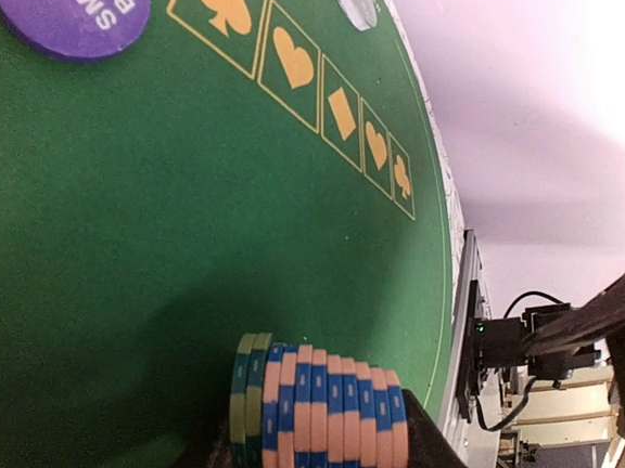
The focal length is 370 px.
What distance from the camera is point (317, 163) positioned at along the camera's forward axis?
0.159 meters

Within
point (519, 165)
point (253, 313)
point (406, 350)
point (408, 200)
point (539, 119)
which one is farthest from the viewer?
point (519, 165)

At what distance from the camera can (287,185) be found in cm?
13.7

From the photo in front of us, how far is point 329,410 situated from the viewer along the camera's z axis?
0.069 metres

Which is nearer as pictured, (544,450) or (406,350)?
(406,350)

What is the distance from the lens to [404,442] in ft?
0.220

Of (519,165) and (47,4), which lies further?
(519,165)

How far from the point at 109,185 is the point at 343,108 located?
0.473ft

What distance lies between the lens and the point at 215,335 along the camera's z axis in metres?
0.097

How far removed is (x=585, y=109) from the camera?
0.412m

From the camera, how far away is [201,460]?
0.199 feet

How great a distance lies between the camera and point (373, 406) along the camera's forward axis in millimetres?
72

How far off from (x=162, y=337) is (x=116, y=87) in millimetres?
63

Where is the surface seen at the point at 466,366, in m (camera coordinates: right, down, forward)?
(0.165, 0.145, 0.360)

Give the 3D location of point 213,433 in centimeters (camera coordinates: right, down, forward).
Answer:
(-2.1, 4.3, 7.0)

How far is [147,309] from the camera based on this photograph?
80mm

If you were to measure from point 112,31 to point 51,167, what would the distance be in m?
0.038

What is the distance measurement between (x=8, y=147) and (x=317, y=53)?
157 millimetres

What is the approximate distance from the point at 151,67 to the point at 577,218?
643mm

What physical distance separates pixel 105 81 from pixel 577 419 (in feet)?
15.966

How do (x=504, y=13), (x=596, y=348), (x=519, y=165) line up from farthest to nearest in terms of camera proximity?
(x=519, y=165) > (x=504, y=13) > (x=596, y=348)

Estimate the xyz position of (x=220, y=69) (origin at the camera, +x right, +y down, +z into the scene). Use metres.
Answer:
(-0.031, -0.055, 0.113)

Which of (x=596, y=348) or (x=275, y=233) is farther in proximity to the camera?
(x=596, y=348)
